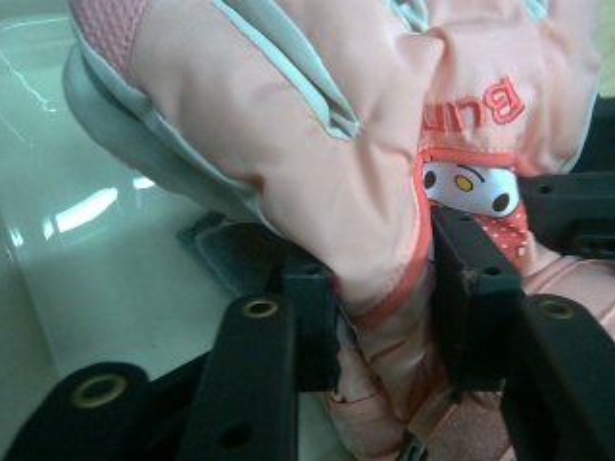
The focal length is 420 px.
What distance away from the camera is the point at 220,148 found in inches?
2.86

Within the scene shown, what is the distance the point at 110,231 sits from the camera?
158 millimetres

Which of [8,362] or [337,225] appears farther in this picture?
[8,362]

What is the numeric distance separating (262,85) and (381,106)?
21 millimetres

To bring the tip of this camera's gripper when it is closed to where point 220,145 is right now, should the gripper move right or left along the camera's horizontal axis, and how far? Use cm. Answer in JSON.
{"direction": "left", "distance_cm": 3.4}

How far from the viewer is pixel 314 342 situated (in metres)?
0.077

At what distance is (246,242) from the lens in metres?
0.162

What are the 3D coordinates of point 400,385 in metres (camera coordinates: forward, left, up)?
(0.092, -0.021, -0.035)

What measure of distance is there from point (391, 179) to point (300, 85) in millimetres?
23

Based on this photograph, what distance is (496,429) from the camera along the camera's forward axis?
0.083 meters

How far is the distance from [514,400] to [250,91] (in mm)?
67

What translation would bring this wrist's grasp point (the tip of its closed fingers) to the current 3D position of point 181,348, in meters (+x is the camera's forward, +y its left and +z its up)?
(0.042, 0.064, -0.035)

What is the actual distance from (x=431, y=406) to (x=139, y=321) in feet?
0.351

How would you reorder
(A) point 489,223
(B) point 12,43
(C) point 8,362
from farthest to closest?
(B) point 12,43
(C) point 8,362
(A) point 489,223

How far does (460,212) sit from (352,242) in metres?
0.027

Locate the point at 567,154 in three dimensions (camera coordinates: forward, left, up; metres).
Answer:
(0.102, -0.067, 0.020)

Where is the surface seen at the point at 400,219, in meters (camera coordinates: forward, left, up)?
(0.080, -0.018, 0.002)

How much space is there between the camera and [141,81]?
0.071 meters

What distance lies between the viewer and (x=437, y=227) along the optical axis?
0.279 feet

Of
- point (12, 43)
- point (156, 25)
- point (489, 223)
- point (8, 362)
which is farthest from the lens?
point (12, 43)

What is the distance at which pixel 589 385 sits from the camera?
1.85 inches

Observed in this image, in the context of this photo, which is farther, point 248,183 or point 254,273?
point 254,273

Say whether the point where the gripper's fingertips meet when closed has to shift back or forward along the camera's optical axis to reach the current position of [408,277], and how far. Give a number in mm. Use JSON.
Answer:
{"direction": "back", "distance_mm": 30}

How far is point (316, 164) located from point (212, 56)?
2.4 cm

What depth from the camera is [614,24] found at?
306mm

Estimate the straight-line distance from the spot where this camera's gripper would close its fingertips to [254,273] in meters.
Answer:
0.063

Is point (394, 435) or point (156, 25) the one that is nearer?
point (156, 25)
